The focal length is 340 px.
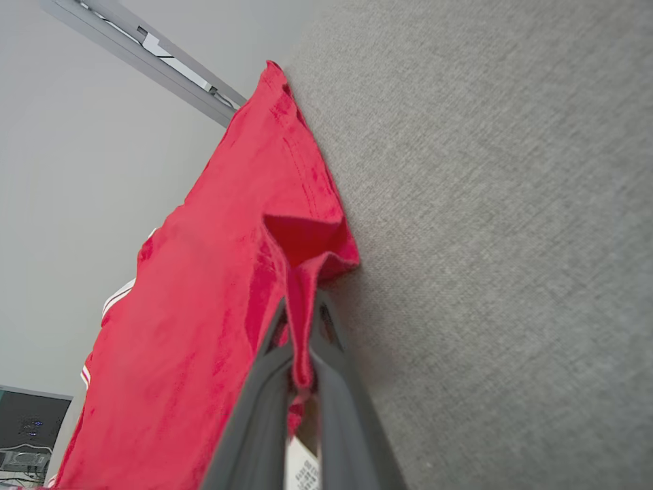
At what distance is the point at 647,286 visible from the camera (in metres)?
0.08

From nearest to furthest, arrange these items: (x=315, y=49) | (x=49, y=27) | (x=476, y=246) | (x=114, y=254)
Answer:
1. (x=476, y=246)
2. (x=315, y=49)
3. (x=49, y=27)
4. (x=114, y=254)

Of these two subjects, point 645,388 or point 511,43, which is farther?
point 511,43

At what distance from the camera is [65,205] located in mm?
652

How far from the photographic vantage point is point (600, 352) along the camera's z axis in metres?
0.08

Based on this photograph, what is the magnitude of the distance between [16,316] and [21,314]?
0.01 m

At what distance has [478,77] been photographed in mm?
133

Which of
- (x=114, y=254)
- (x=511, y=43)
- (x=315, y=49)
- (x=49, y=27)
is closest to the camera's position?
(x=511, y=43)

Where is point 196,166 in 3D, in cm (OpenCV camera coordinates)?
(-27.0, -16.3, 69.0)

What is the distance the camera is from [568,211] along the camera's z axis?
9.4 cm

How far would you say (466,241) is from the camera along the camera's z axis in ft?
0.36

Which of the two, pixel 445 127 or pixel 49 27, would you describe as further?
pixel 49 27

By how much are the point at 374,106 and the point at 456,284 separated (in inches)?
4.03

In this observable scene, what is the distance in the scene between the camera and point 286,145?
8.58 inches

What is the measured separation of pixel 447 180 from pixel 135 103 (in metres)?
0.66

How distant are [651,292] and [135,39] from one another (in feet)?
2.33

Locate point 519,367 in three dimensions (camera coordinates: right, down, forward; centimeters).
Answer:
(5.0, 3.2, 8.9)

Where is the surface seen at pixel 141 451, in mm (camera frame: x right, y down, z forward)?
(-112, 125, 185)

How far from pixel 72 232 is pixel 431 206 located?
812mm

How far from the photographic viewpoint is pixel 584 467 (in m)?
0.07

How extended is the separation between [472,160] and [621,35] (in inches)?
1.99

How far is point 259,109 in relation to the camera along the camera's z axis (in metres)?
0.28
